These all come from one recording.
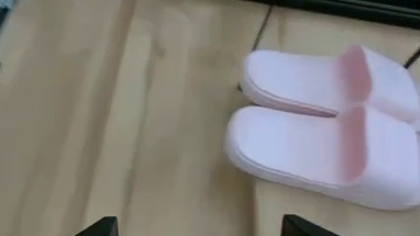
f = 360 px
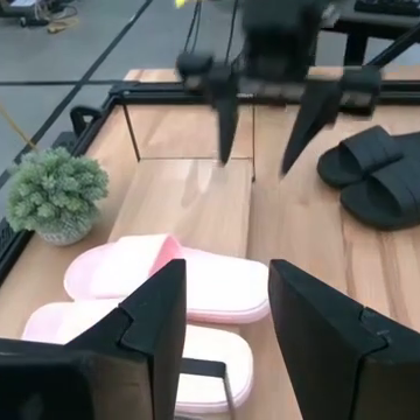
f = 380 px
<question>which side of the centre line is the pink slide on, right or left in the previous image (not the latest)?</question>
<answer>Right.</answer>
